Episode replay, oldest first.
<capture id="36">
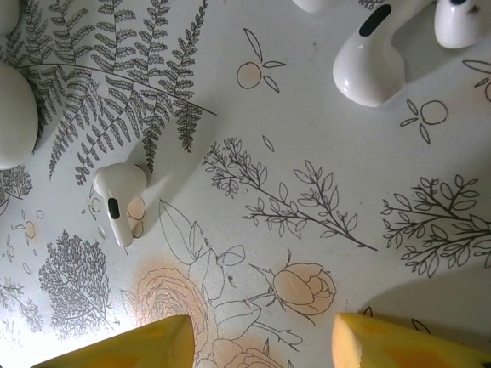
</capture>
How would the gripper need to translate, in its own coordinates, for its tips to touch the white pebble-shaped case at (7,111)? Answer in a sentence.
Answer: To touch the white pebble-shaped case at (7,111), the robot must shift its gripper 11.1 centimeters to the left, 4.8 centimeters up and 7.8 centimeters forward.
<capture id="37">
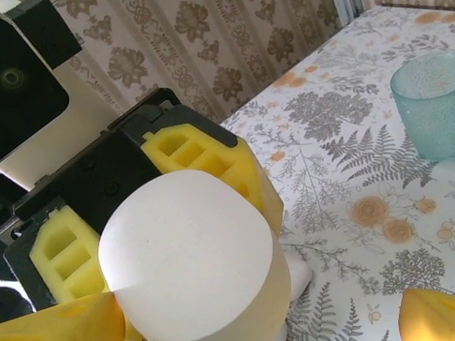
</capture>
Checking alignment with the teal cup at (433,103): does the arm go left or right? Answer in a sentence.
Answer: To center on the teal cup at (433,103), the arm must translate right.
